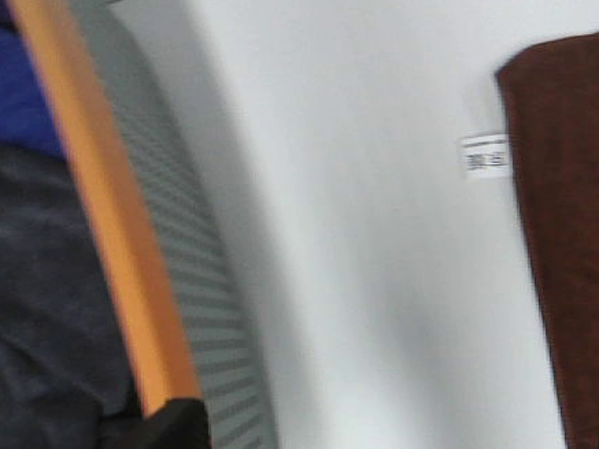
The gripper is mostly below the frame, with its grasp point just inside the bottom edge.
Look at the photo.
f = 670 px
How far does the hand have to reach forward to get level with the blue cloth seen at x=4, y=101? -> approximately 27 cm
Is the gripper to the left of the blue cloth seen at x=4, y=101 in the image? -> nope
